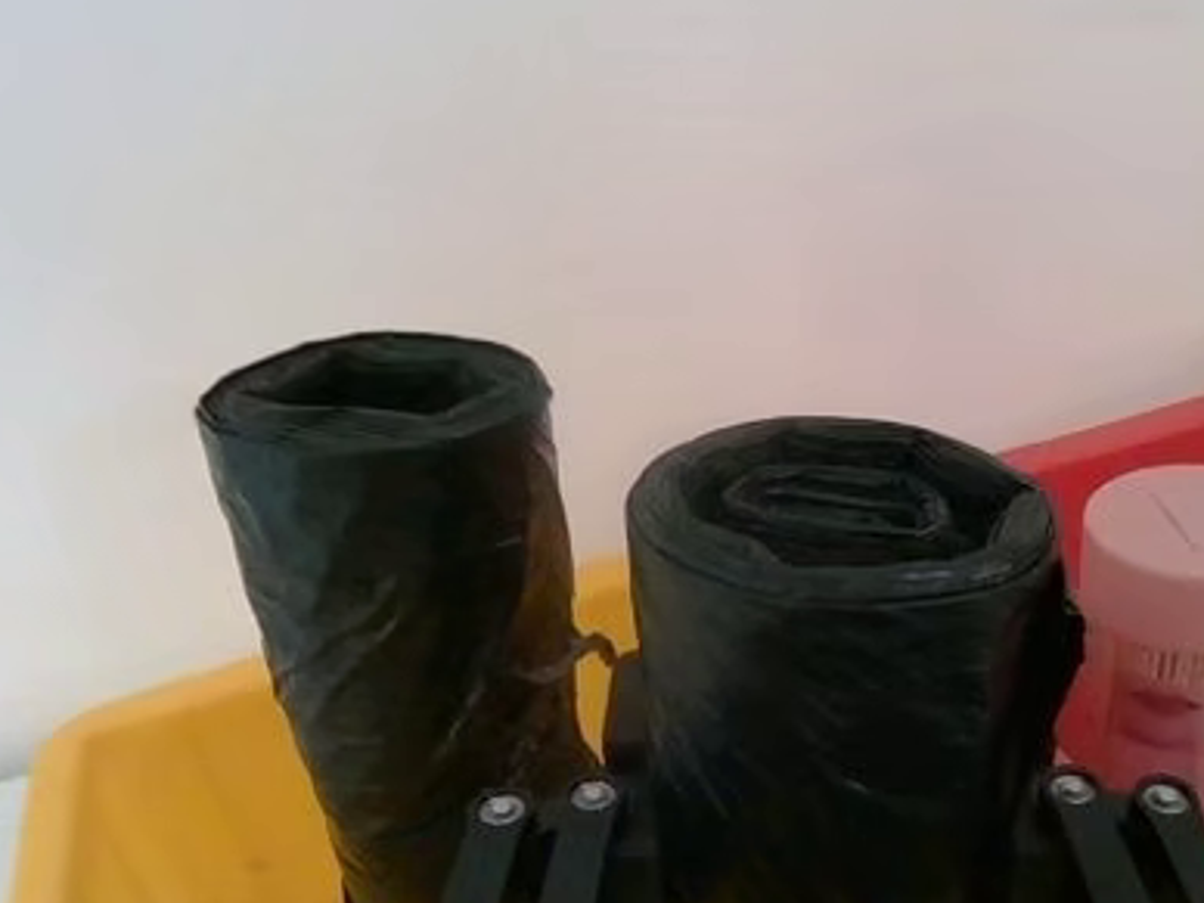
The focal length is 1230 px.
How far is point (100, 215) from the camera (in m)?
0.283
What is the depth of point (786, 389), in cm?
38.2
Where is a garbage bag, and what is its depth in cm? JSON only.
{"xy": [380, 463], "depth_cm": 16.0}
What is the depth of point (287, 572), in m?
0.169
